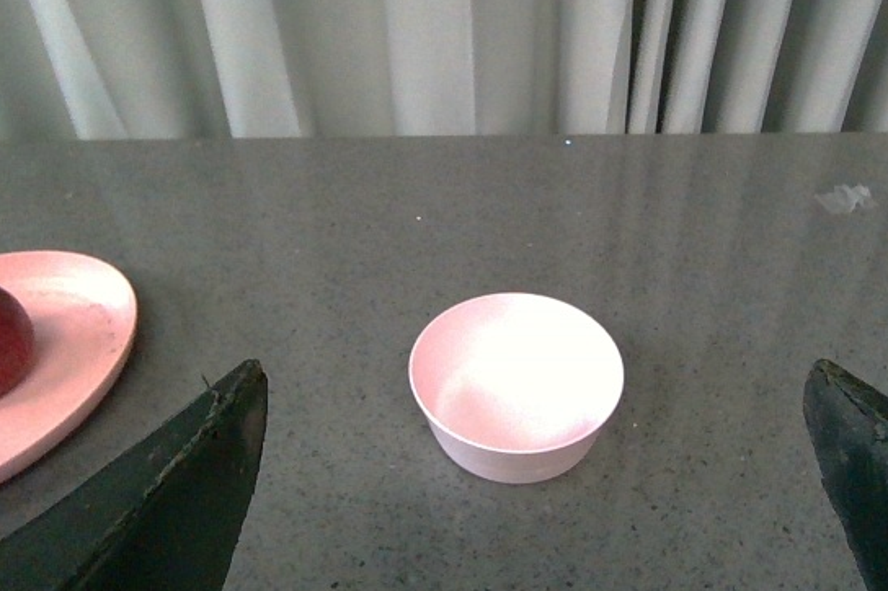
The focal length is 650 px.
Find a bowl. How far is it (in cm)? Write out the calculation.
Location: (515, 387)
Endpoints: (478, 297), (565, 471)
Size in the image = √((565 − 478)² + (471 − 297)²) = 195 px
Real size ≈ 11.9 cm
Depth = focal length × real size ÷ size in the image = 650 × 11.9 ÷ 195 = 39.7 cm
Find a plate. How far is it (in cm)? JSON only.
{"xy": [57, 342], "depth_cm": 43.3}
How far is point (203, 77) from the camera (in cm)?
71.7
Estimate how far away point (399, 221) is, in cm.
57.1
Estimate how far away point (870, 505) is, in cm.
8.5
